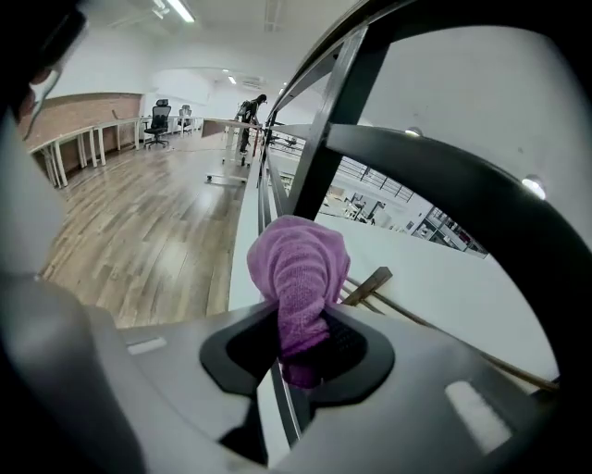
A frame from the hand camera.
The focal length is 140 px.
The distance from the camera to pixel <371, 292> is 5 feet.
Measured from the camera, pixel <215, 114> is 15 feet away.
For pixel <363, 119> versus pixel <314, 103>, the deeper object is pixel <314, 103>.
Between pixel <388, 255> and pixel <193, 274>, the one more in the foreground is pixel <193, 274>.
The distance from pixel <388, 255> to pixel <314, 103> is 26 feet.
